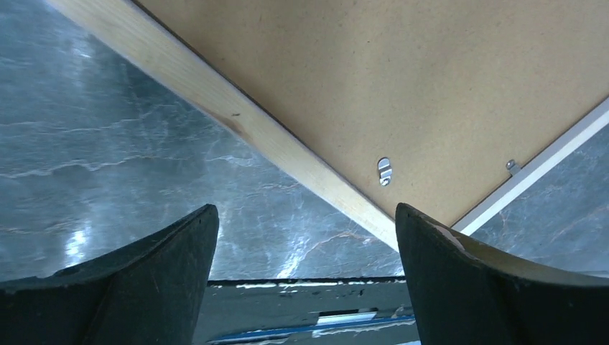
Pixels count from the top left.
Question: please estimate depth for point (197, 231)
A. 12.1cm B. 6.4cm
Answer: A

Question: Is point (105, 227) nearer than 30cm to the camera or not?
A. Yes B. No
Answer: A

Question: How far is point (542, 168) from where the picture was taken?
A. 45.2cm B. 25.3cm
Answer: B

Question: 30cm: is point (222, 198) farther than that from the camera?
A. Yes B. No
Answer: B

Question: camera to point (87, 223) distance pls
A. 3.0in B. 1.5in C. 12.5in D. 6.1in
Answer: D

